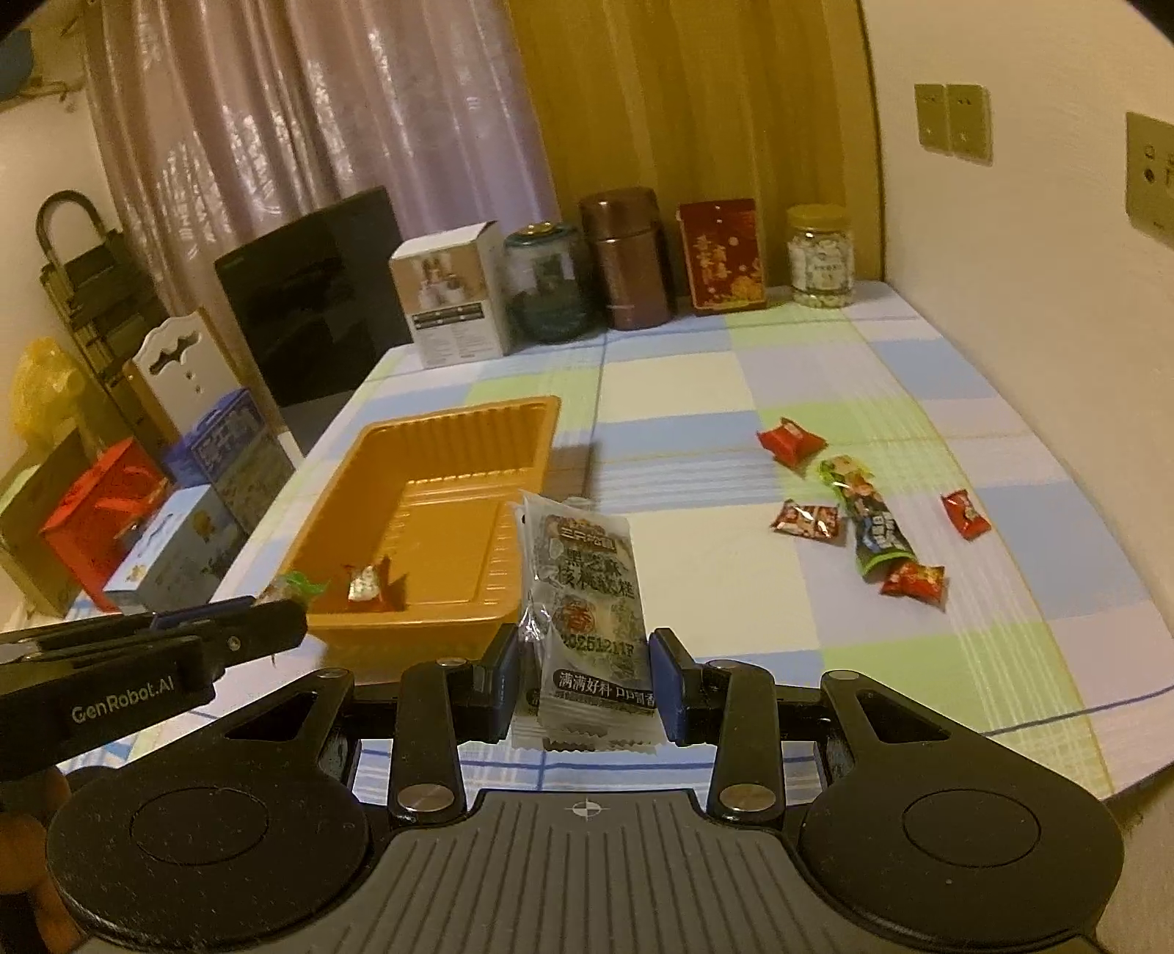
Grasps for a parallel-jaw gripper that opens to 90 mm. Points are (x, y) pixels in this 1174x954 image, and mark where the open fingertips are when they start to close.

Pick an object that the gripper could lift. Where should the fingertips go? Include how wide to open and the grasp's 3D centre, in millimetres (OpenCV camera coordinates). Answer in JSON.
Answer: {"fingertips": [[779, 472], [811, 429]], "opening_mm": 76, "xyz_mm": [191, -53, 465]}

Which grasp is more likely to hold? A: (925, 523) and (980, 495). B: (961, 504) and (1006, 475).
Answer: A

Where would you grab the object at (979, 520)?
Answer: [[931, 525], [979, 498]]

